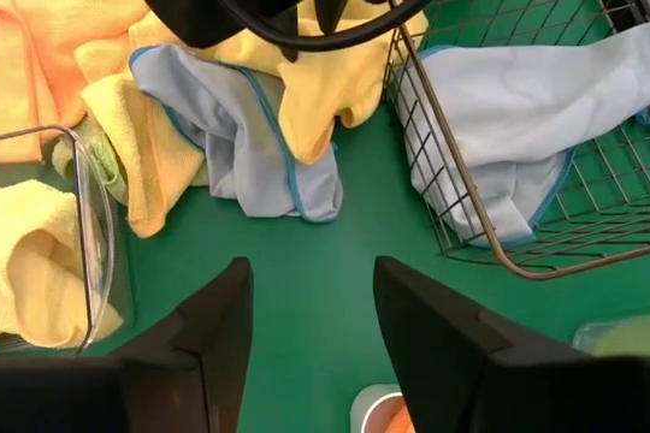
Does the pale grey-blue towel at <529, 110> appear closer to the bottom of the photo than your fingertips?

No.

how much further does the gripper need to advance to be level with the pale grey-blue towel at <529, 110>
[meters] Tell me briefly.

About 0.239 meters.

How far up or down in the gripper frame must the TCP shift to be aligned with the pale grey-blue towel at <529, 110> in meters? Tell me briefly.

About 0.026 meters up.

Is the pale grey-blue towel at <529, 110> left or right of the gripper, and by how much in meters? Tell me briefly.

Roughly 0.200 meters right.

